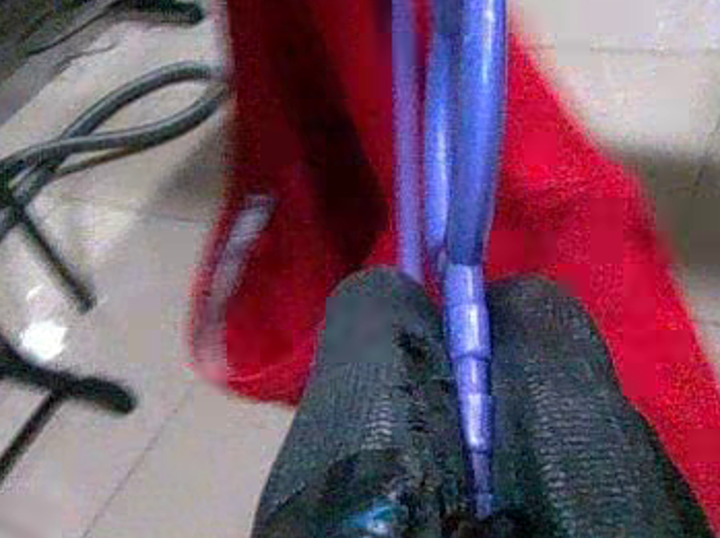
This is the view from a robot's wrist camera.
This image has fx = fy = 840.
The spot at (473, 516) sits 6.4 cm from the camera.
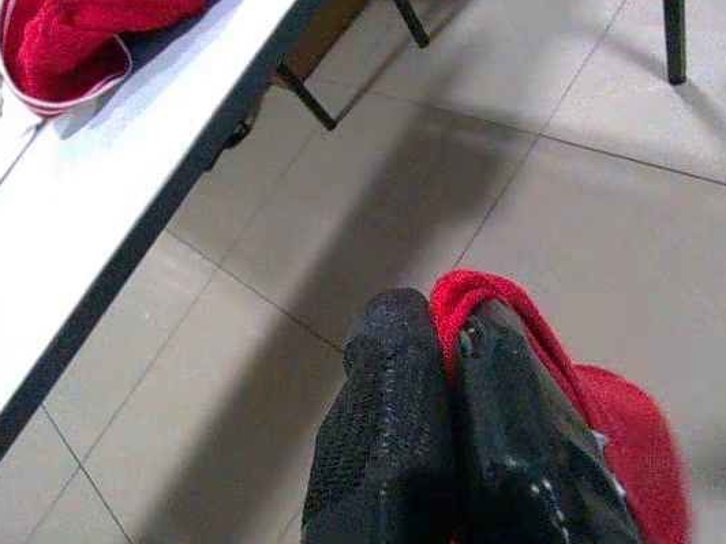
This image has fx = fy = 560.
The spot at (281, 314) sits 119.9 cm from the camera.
